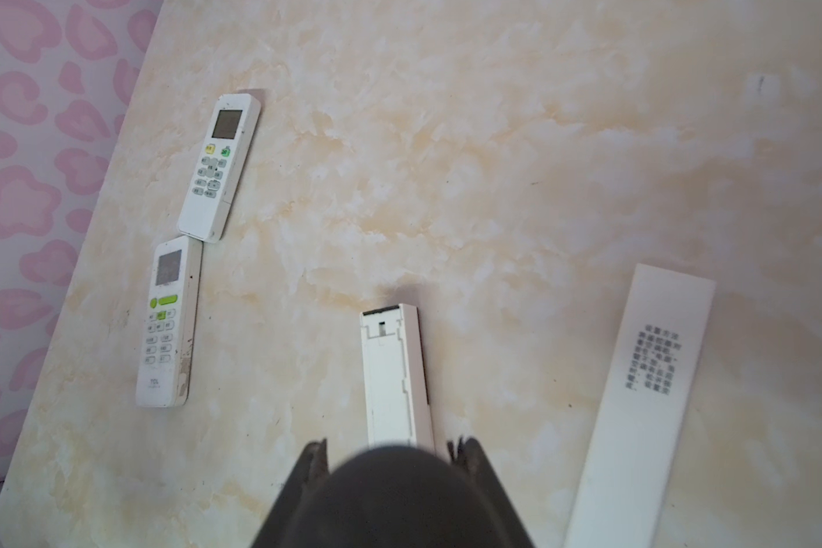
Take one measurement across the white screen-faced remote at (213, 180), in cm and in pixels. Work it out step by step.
Actual span ≈ 12.9 cm
Opposite edges: (196, 237), (240, 94)
Span in the image = √((240 - 196)² + (237 - 94)²) = 150 px
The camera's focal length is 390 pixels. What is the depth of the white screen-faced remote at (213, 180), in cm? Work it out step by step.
Distance from the camera = focal length × actual span / span in the image = 390 × 12.9 / 150 = 33.5 cm
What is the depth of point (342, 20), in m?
0.33
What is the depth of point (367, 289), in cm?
25.8
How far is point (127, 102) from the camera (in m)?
0.60
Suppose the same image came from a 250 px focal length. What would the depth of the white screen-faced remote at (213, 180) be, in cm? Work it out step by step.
Distance from the camera = focal length × actual span / span in the image = 250 × 12.9 / 150 = 21.5 cm
